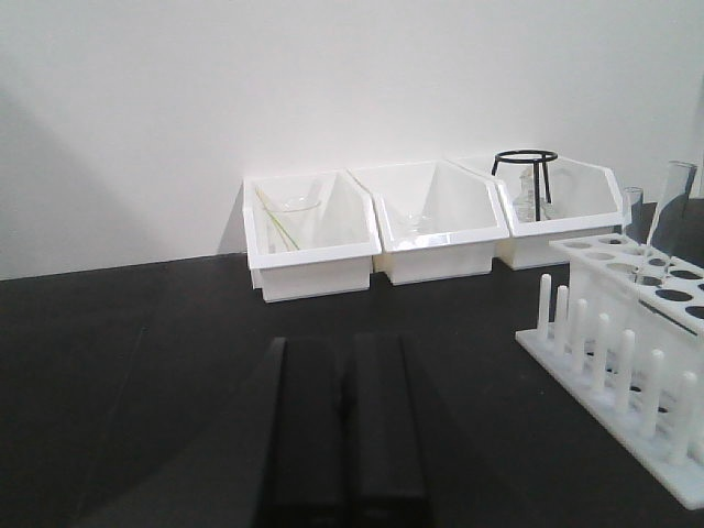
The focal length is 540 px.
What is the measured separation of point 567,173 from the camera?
30.65 inches

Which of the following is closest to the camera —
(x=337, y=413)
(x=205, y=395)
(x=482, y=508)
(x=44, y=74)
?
(x=482, y=508)

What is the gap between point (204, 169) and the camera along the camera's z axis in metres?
0.81

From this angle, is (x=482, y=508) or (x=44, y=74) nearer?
(x=482, y=508)

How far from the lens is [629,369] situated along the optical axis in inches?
15.68

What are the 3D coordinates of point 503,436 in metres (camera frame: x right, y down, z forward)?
(0.120, 0.144, 0.401)

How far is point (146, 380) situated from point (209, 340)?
0.266 ft

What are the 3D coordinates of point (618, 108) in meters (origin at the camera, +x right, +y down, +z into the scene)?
(0.453, -0.215, 0.888)

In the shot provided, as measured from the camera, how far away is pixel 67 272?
815 mm

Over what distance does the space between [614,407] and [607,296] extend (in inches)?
3.34

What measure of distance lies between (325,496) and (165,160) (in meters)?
0.78

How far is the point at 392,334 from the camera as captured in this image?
0.56 meters

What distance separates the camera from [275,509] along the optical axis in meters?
0.07

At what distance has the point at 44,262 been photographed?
805mm

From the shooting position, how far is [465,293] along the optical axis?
64.1 cm

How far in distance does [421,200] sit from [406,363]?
779 mm

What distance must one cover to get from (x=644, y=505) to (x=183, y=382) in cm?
37.3

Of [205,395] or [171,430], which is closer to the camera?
[171,430]

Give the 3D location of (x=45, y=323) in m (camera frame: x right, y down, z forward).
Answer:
(-0.345, 0.098, 0.642)

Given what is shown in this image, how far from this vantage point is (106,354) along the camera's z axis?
0.56 metres

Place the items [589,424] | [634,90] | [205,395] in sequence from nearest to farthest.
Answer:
[589,424]
[205,395]
[634,90]

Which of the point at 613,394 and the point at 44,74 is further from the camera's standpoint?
the point at 44,74

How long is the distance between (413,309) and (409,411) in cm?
53.0
